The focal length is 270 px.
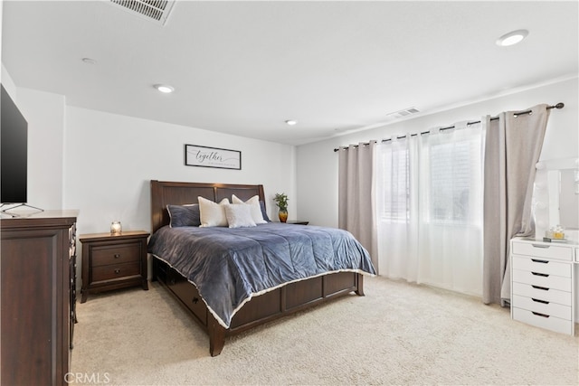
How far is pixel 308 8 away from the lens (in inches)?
63.6

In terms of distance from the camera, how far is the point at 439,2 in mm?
1572

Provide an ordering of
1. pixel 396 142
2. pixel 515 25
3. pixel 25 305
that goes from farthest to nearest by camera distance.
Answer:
pixel 396 142 > pixel 515 25 > pixel 25 305

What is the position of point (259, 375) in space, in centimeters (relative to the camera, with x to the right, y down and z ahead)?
(-20, 122, 179)

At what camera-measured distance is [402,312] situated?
2.77 metres

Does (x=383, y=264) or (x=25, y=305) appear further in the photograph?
(x=383, y=264)

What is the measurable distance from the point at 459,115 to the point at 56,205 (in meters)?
4.91

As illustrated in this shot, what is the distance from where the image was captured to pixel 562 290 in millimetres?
2332

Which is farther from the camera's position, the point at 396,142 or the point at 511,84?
the point at 396,142

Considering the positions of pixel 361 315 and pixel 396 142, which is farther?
pixel 396 142

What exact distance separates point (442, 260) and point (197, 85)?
11.9ft

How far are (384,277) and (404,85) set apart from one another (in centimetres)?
272

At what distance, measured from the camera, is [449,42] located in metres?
1.97

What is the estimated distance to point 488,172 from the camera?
303cm

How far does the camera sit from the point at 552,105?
2668 millimetres

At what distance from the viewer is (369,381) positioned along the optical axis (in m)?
1.73

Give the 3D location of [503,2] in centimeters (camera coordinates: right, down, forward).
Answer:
(125, -112, 157)

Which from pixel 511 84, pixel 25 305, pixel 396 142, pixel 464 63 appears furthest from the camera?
pixel 396 142

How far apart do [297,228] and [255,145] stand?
2410mm

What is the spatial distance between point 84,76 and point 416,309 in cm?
401

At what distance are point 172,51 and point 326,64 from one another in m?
1.24

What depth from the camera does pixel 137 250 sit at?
11.3 feet

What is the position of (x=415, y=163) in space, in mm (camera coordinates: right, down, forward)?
(1757, -416, 3740)
